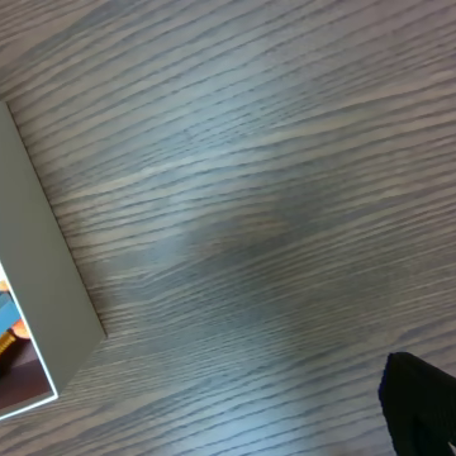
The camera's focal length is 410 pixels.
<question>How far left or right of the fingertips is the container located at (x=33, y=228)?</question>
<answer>9.7 centimetres left</answer>
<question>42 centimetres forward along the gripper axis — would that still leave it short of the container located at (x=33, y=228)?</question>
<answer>no</answer>
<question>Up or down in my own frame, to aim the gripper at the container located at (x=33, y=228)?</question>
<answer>down</answer>
